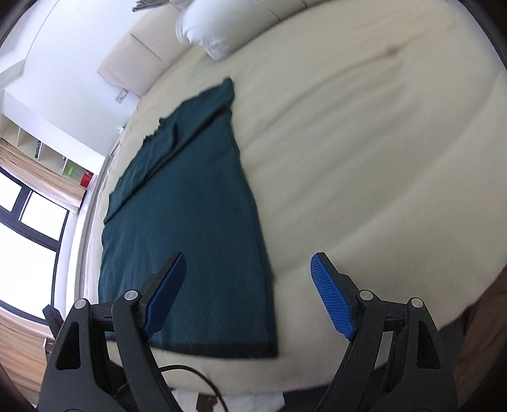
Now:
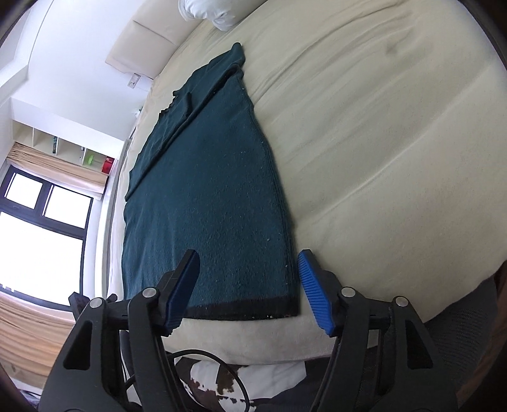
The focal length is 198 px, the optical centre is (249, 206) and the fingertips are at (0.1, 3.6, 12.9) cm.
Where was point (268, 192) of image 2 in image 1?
[251, 246]
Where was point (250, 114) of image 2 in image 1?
[236, 162]
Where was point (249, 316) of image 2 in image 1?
[232, 356]
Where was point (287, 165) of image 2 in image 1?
[271, 221]
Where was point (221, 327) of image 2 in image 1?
[205, 363]
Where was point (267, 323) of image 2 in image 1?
[249, 362]
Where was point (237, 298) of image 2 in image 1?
[221, 342]
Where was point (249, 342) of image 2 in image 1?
[232, 377]
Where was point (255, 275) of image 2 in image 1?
[238, 323]
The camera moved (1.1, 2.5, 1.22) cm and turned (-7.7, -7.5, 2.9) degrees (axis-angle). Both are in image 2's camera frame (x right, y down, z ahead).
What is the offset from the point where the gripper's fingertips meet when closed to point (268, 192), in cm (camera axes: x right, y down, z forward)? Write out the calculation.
Same point in image 1: (251, 246)
Lens distortion: small
With the camera's turn undone = (251, 246) rotated by (7.7, 7.5, -2.9) degrees = (278, 218)
Shift in y = 218 − 192 = 26 px
Pixels from centre = 218 − 206 = 12 px
Depth = (focal length × move down − pixels from centre × move ahead) / shift = (198 × 2.5 − 12 × 1.22) / 26 = (495 − 14.64) / 26 = 480.36 / 26 = 18.5 cm
Right of the camera = (x − centre x) × depth / focal length = (268 − 249) × 18.5 / 198 = 1.8 cm
Down from the camera = (y − centre y) × depth / focal length = (192 − 206) × 18.5 / 198 = -1.3 cm
Offset = (right, down, depth) − fingertips = (1.8, -1.3, 18.5) − (0.1, 3.6, 12.9) = (1.7, -4.9, 5.6) cm
If I closed now, would that point be between the fingertips? no
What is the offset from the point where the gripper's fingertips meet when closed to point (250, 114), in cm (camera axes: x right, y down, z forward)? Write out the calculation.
Same point in image 1: (236, 162)
Lens distortion: too large to triangulate
Depth by eye ≈ 22.8 cm
Right of the camera ≈ 0.1 cm
Down from the camera ≈ -11.5 cm
Offset = (right, down, depth) − fingertips = (0.1, -11.5, 22.8) − (0.1, 3.6, 12.9) = (0.0, -15.1, 9.9) cm
If I closed now, would that point be between the fingertips? no
